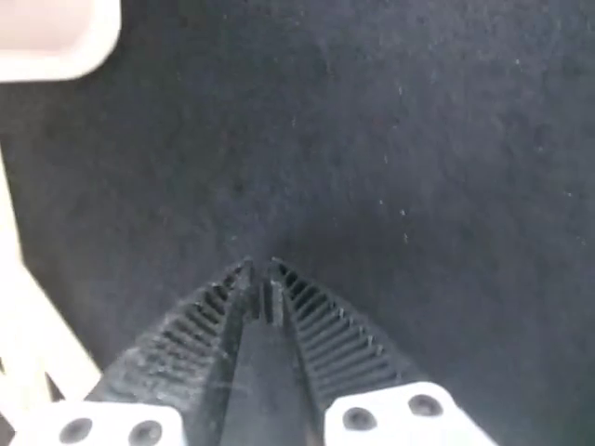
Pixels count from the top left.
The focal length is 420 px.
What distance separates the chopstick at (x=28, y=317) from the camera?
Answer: 14.1 cm
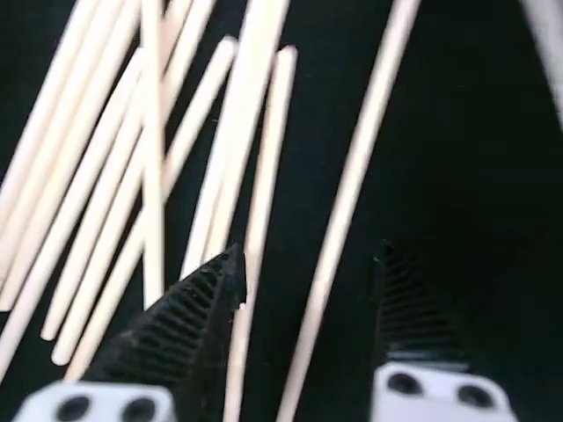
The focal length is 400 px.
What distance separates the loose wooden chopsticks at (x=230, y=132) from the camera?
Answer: 13.3 cm
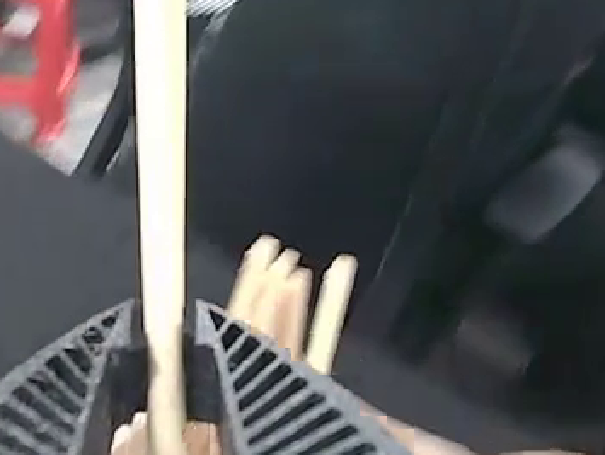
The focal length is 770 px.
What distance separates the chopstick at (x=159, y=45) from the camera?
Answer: 12.2 cm
